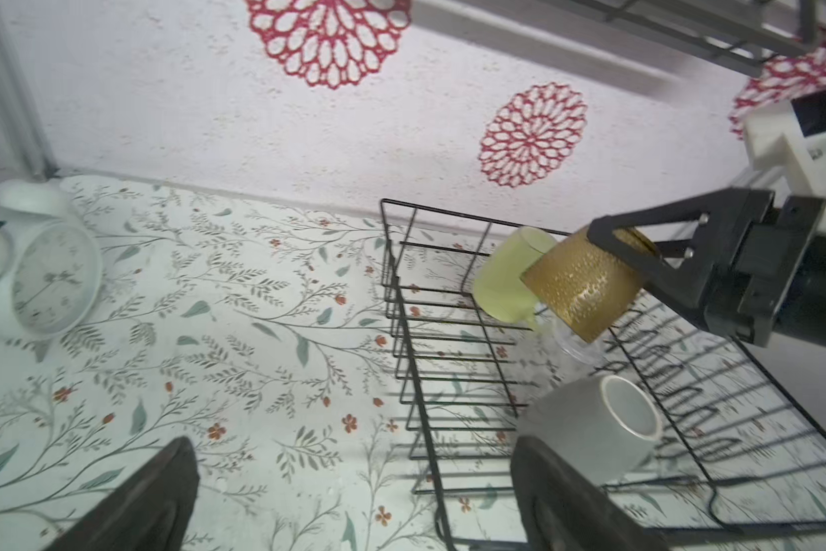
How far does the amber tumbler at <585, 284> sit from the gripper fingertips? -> 216 mm
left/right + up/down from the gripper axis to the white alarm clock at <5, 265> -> 262 mm to the left, then 24 mm down
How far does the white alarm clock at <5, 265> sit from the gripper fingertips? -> 306 mm
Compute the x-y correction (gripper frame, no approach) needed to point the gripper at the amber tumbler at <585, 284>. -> 158 mm to the right, then 32 mm down
